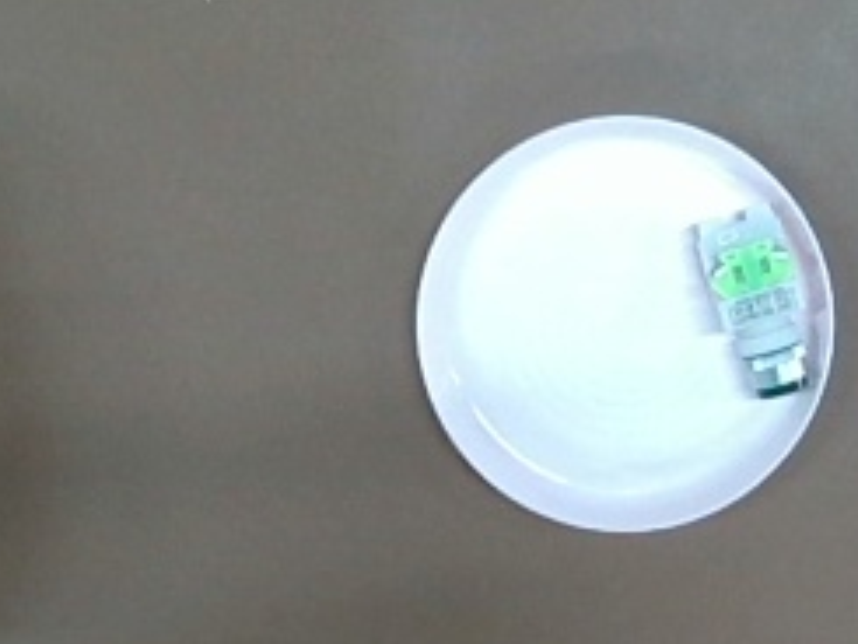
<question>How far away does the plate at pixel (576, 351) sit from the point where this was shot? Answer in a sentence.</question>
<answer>The camera is separated from the plate at pixel (576, 351) by 612 mm.</answer>
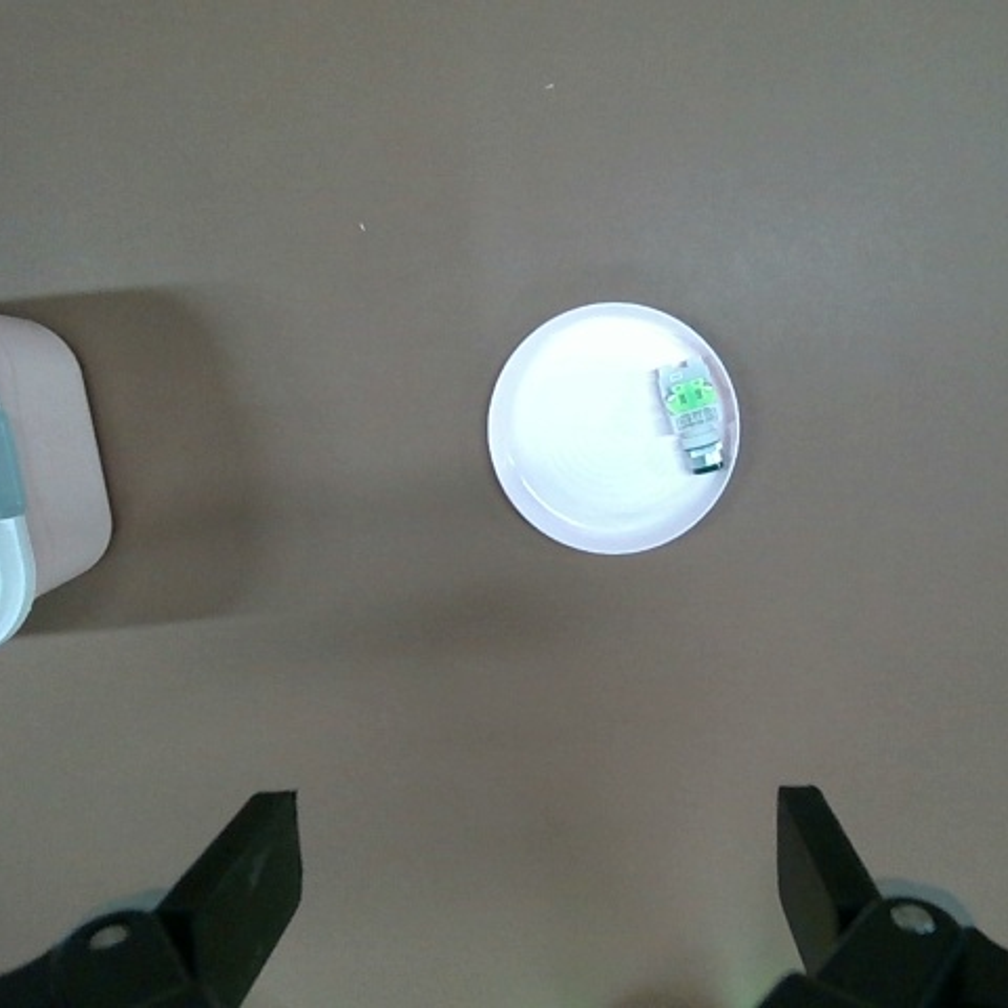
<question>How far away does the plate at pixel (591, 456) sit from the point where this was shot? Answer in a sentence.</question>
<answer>The camera is separated from the plate at pixel (591, 456) by 610 mm.</answer>
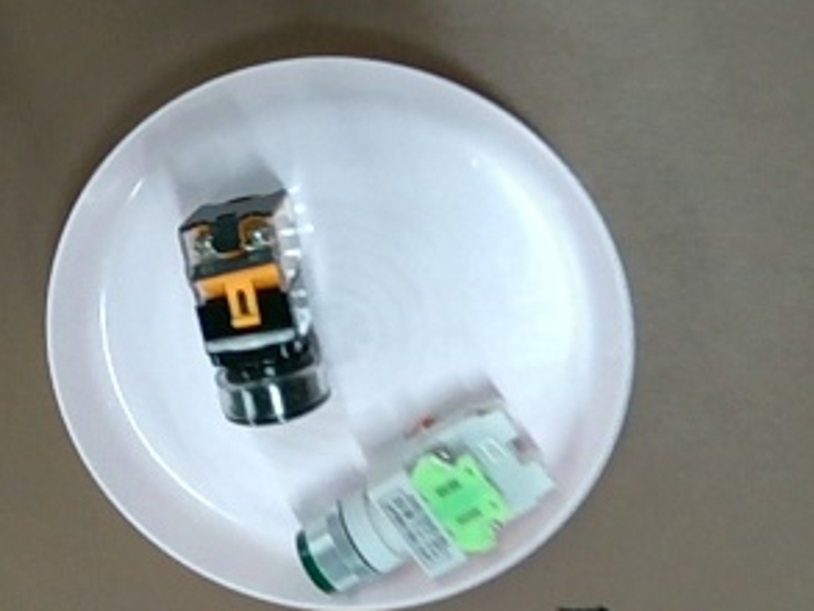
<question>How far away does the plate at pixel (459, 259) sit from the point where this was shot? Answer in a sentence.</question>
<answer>The camera is separated from the plate at pixel (459, 259) by 337 mm.</answer>
